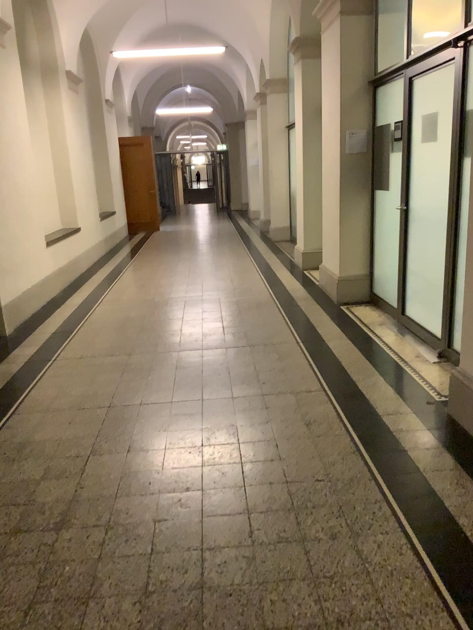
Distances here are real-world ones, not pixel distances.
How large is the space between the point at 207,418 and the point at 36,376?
1.55m

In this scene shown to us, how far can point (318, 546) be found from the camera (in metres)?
2.06

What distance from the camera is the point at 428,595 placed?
5.87 ft

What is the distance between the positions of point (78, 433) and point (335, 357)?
2.00 metres

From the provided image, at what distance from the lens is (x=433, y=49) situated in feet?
12.1

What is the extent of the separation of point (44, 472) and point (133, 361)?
1.58 m

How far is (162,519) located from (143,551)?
200 mm

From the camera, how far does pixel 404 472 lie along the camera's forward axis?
251 cm

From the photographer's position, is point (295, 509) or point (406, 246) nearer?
point (295, 509)

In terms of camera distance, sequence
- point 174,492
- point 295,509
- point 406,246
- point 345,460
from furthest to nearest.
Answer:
1. point 406,246
2. point 345,460
3. point 174,492
4. point 295,509

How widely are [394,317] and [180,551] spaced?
11.2ft

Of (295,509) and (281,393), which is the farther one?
(281,393)

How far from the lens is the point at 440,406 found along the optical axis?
316 cm

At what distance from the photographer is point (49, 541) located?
2170 mm

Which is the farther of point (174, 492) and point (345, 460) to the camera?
point (345, 460)

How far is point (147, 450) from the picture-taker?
9.29 ft

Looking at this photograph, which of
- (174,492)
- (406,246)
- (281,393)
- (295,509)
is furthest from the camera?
(406,246)

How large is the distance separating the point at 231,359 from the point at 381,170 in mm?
2368

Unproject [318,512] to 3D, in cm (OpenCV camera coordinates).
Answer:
(35, 86, 226)

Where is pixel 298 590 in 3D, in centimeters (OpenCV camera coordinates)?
(21, 97, 184)

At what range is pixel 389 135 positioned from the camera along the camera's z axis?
15.2 feet

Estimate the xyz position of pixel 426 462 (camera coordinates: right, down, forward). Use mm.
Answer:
(929, 737, 2588)

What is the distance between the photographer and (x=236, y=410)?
128 inches
